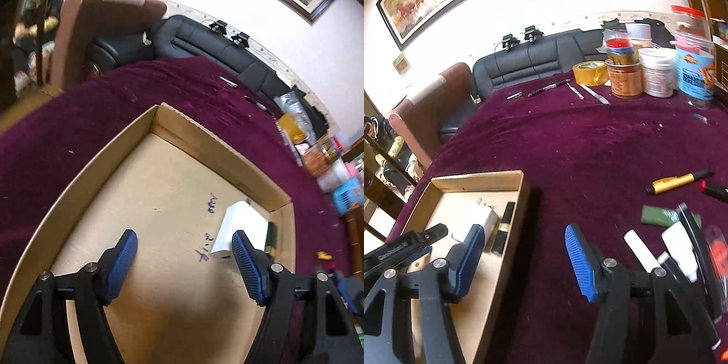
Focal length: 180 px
**Question:** need distance the yellow tape roll at <589, 72> to the dark sofa at <533, 59>
Reply in plain English.
**Answer:** Straight-line distance, the yellow tape roll at <589, 72> to the dark sofa at <533, 59>: 98.6 centimetres.

**Question:** Find the distance between the spot at pixel <459, 296> and the camera. Use a full sentence.
**Answer:** From the viewpoint of this photo, the spot at pixel <459, 296> is 6.1 centimetres away.

**Question:** What's the distance from my viewpoint to the shallow cardboard box at <475, 179>? Use a full sentence.
**Answer:** Looking through the camera, the shallow cardboard box at <475, 179> is about 26.4 centimetres away.

